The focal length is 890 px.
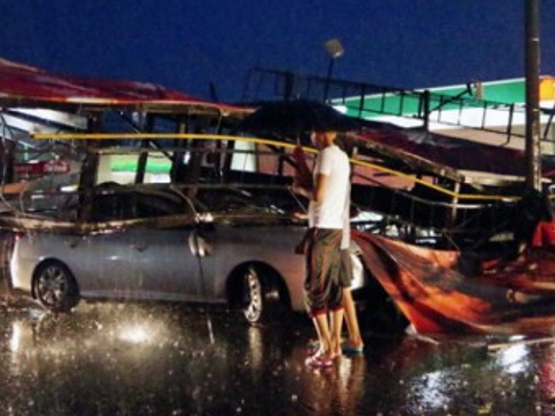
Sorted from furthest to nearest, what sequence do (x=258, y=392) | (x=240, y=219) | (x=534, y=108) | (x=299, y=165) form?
(x=534, y=108) > (x=240, y=219) > (x=299, y=165) > (x=258, y=392)

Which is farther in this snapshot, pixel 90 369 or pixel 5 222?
pixel 5 222

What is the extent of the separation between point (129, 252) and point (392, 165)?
3.30 m

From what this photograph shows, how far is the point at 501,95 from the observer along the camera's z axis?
29.3m

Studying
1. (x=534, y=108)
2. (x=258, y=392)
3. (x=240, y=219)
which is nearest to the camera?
(x=258, y=392)

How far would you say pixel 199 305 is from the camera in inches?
406

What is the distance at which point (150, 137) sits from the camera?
8991mm

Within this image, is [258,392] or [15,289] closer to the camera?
[258,392]

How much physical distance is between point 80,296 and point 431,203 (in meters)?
4.08

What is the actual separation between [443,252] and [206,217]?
2494mm

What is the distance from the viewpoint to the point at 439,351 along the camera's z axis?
24.0 ft

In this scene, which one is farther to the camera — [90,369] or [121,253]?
[121,253]

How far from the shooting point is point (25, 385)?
21.3ft

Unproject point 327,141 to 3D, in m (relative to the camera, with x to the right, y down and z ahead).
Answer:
(0.39, -0.52, 6.93)

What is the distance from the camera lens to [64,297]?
10.2 meters

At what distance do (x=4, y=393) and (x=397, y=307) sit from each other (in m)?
3.66

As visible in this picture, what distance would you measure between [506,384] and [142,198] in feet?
16.7

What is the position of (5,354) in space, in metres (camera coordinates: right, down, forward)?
(-2.27, 1.23, 7.71)

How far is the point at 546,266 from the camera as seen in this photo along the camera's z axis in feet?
32.0

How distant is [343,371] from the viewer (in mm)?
6718

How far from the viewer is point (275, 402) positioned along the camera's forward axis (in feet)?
19.3

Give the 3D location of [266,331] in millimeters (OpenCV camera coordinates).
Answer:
(-97, 1173, 8504)

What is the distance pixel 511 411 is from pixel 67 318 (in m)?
5.61
